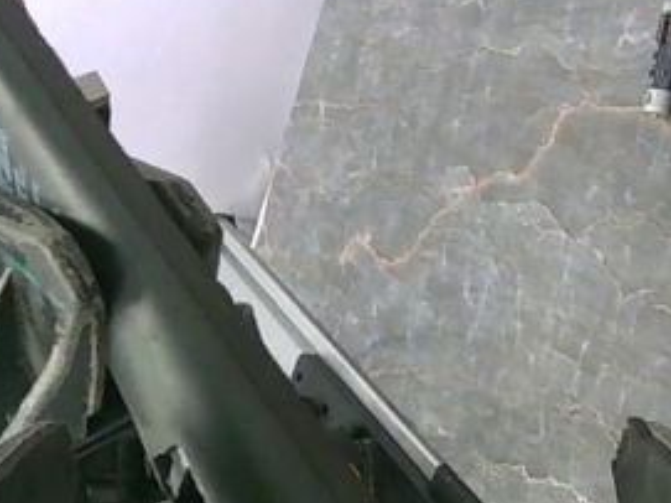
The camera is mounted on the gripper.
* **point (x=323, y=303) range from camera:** 58 centimetres
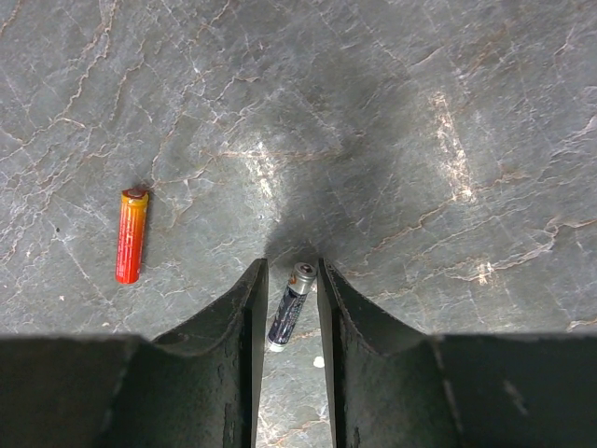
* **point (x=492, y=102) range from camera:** 12 centimetres
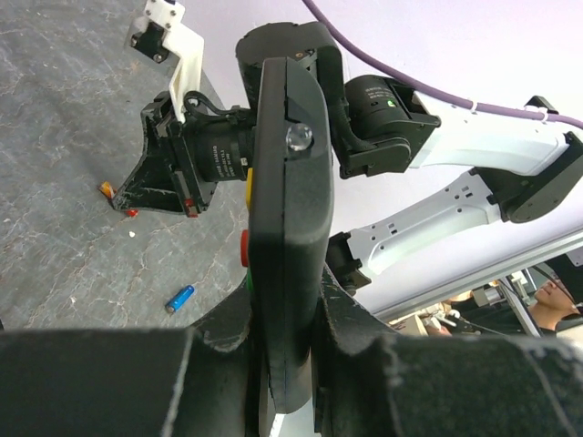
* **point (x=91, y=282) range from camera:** 29 centimetres
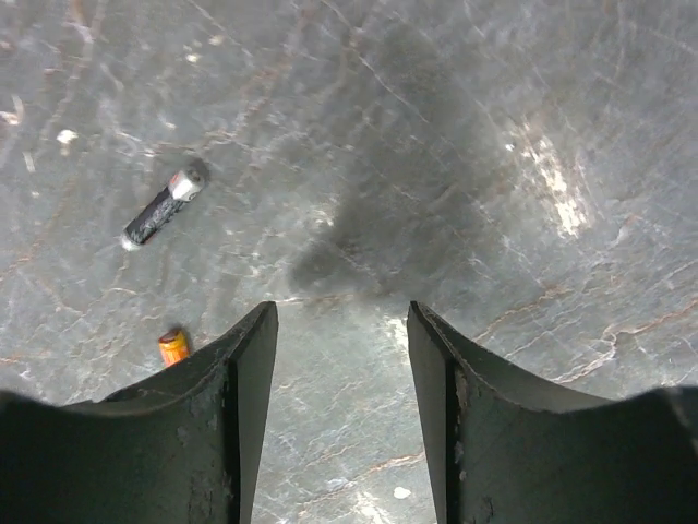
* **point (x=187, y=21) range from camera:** 14 centimetres
